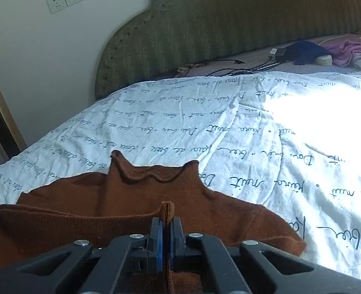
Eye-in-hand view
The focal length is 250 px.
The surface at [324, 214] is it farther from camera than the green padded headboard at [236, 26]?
No.

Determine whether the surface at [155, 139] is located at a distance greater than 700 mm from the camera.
No.

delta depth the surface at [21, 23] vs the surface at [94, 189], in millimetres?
569 mm.

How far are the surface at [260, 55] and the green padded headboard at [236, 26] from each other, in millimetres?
203 mm.

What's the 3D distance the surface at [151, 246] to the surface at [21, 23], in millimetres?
1322 mm.

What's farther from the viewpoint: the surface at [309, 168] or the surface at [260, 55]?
The surface at [260, 55].

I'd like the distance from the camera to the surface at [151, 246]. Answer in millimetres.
99 mm.

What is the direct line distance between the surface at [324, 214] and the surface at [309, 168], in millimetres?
85 mm.

